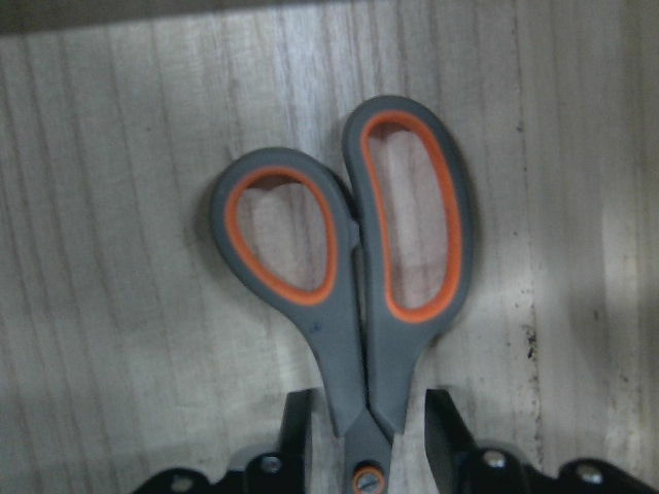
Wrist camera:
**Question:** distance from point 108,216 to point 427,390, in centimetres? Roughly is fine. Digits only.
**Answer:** 12

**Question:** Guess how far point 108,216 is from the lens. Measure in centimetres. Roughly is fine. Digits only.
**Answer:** 15

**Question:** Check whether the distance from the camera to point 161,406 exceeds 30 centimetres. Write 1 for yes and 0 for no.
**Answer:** 0

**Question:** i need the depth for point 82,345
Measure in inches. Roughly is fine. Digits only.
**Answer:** 6

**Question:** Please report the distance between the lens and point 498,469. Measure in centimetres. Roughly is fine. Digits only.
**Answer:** 11

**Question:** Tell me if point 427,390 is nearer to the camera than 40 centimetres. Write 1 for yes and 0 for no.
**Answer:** 1

